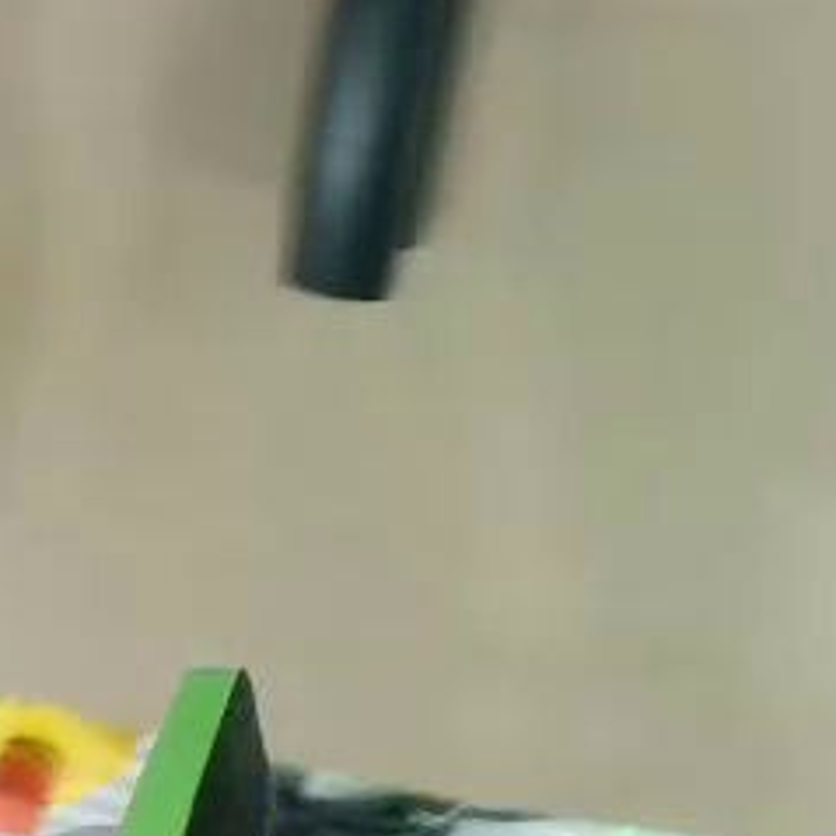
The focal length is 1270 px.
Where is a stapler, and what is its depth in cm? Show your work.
Location: (393, 43)
Endpoints: (321, 39), (458, 67)
Apparent size = sqrt((458 - 321)**2 + (67 - 39)**2) = 140 px
True size ~ 3.2 cm
Depth = focal length * true size / apparent size = 1270 * 3.2 / 140 = 29.0 cm
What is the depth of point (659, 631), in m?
0.422
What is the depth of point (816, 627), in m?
0.422
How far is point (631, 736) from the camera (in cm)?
45.0
